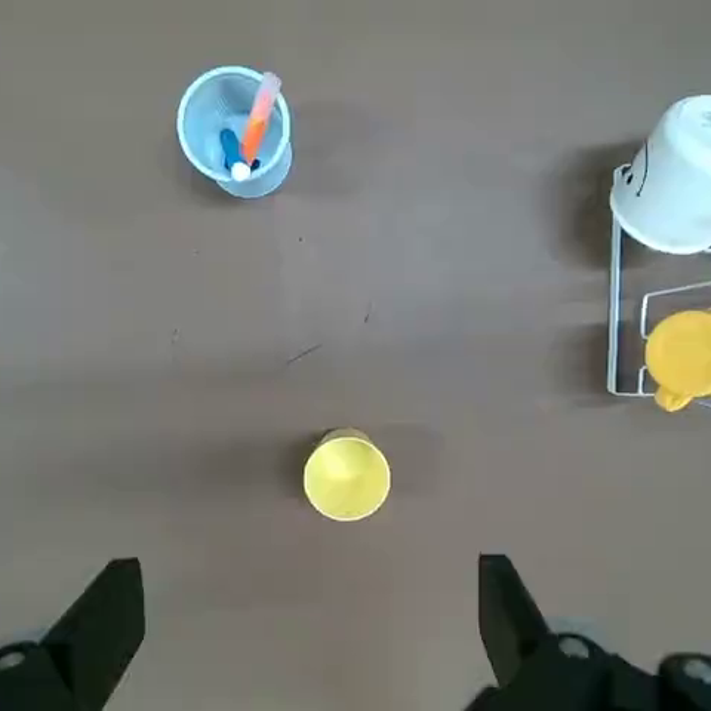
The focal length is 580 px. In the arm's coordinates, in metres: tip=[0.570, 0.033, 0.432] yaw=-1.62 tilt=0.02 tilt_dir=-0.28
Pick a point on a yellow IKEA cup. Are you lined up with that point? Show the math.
Yellow IKEA cup: at (345, 474)
Going straight down, the gripper lands at: (338, 372)
Gap right in the picture ≈ 0.006 m
Gap up in the picture ≈ -0.089 m
Picture right, in the arm's axes = (cos(yaw), sin(yaw)) = (cos(-1.62), sin(-1.62)) = (-0.049, -0.999)
Picture up, in the arm's axes = (-sin(yaw), cos(yaw)) = (0.999, -0.049)
Move = gap right · picture right + gap up · picture up = 0.006 · (-0.049, -0.999) + (-0.089) · (0.999, -0.049) = (-0.089, -0.002) m
Target = tip + move = (0.570, 0.033) + (-0.089, -0.002) = (0.481, 0.031) m
Length of the move = √((-0.089)² + (-0.002)²) = 0.089 m
Lined up (within 0.02 m)? 0.089 ≥ 0.02, so no
